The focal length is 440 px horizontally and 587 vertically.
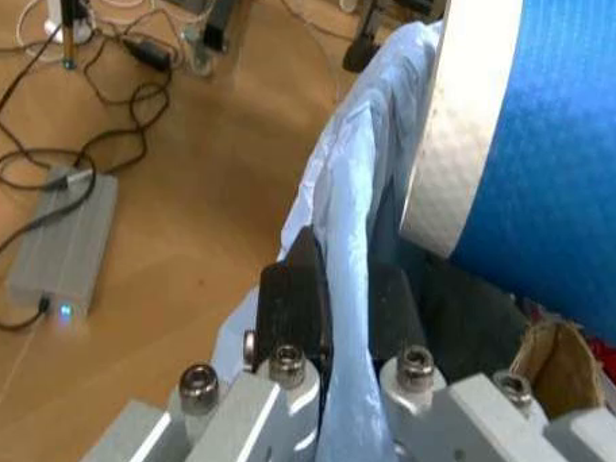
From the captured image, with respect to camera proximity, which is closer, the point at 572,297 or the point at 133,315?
the point at 572,297

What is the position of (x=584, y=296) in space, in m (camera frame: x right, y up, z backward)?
(0.060, -0.011, -0.096)

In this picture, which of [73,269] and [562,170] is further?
[73,269]

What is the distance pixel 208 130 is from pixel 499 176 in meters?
1.136

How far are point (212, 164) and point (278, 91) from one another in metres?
0.377

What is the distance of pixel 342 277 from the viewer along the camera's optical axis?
10.0 cm

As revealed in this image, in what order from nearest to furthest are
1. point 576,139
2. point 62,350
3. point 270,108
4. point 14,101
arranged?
point 576,139 → point 62,350 → point 14,101 → point 270,108

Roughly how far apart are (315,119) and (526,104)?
1.293 metres

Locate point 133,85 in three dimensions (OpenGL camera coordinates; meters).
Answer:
(-0.472, 0.293, -1.162)

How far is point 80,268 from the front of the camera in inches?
30.58

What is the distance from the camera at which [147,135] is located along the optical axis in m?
1.079

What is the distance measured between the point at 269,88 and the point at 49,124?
63.0cm

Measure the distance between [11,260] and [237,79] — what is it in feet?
2.487

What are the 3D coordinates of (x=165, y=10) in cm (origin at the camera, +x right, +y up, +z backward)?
(-46.5, 53.8, -141.4)

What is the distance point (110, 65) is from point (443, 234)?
49.71 inches

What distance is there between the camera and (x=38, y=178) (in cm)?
89.6

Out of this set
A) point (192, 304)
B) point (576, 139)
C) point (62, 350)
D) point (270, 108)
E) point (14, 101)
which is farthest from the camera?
point (270, 108)

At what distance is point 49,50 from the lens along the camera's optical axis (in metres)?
1.129

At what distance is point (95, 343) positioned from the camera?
2.466ft

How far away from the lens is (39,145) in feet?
3.121

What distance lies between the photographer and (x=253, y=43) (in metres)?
1.481

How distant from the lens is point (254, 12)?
5.260 feet
